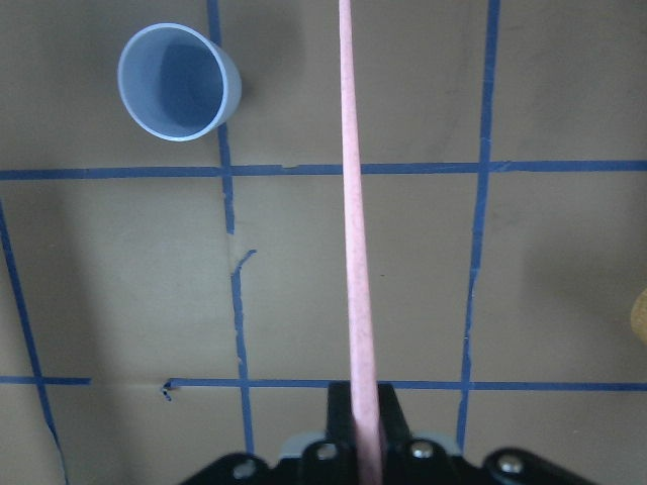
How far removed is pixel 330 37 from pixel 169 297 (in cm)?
30.6

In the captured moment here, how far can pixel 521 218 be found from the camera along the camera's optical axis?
45.6cm

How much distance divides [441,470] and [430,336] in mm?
406

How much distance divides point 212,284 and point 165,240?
66 millimetres

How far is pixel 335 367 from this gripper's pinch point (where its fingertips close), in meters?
0.365

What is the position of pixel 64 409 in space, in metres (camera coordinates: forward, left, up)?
(0.552, 0.308, -0.197)

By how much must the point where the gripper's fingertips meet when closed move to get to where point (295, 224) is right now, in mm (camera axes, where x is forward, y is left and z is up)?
(308, 42, 75)

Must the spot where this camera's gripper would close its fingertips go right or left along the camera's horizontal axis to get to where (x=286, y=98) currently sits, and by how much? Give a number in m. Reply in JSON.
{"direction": "left", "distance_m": 0.048}

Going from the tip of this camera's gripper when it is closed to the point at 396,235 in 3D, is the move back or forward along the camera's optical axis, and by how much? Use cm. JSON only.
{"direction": "forward", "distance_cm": 30.7}

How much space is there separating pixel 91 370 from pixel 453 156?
45.7cm

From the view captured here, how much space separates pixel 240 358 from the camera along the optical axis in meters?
0.519

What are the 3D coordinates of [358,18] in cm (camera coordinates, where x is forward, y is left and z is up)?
(40.8, -2.8, 19.5)

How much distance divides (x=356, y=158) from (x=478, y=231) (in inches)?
11.68

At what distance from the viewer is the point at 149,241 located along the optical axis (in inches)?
18.98

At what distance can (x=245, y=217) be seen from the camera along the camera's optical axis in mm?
469

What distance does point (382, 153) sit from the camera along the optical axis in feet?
1.453

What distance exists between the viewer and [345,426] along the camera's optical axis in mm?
128

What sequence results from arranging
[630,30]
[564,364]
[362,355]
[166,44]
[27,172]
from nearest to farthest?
[362,355], [166,44], [630,30], [27,172], [564,364]

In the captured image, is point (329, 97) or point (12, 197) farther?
point (12, 197)

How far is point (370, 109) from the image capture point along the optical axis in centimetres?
43.1

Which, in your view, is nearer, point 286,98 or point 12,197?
point 286,98

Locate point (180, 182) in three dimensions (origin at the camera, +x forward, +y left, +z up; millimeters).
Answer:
(461, 142, 59)

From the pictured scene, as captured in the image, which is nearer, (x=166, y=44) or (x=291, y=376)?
(x=166, y=44)

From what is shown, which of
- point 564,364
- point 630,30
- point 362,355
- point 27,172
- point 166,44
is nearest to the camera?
point 362,355

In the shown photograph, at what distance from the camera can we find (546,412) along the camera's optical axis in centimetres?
52.1

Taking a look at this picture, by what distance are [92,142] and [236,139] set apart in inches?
5.53

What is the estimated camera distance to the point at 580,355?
0.497m
